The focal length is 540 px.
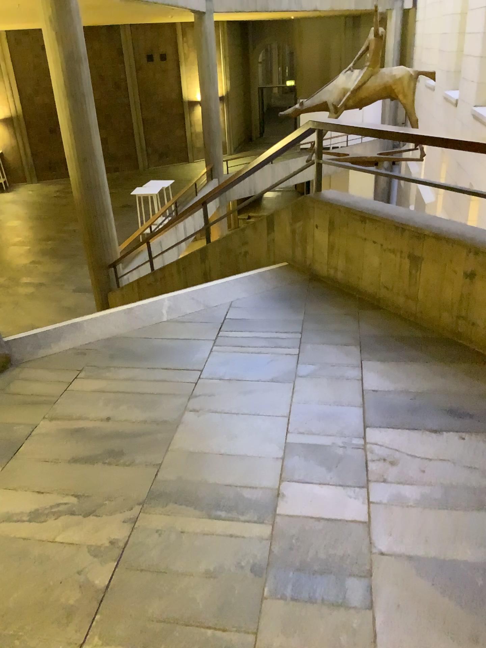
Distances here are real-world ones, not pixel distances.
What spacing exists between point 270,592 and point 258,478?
457mm

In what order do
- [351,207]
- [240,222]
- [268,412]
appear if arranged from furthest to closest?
[240,222] → [351,207] → [268,412]

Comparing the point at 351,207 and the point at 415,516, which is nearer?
the point at 415,516

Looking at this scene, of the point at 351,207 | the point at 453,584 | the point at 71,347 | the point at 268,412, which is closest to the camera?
the point at 453,584

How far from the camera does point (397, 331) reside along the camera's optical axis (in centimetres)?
283

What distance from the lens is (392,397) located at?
7.58 ft

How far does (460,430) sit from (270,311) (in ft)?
4.42

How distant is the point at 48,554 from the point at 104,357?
122cm

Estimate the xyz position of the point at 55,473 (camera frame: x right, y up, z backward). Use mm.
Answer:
(-694, -583, -2008)

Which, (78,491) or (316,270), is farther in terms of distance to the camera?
(316,270)

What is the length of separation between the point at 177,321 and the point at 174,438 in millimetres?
1059

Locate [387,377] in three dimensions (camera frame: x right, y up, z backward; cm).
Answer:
(66, -27, -245)

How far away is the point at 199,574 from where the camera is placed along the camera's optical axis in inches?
62.4

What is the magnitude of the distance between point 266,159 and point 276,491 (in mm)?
2824

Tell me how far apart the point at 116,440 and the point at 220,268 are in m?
2.75

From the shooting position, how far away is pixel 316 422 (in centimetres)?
219

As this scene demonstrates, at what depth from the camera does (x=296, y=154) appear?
3.72 m

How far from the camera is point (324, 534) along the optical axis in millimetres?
1693

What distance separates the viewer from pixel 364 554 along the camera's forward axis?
1.62m

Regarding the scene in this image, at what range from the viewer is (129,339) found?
9.62 ft

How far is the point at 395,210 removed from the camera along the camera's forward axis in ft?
9.73

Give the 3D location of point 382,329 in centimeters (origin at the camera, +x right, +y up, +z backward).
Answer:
(75, -6, -286)

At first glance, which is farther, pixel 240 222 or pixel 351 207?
pixel 240 222
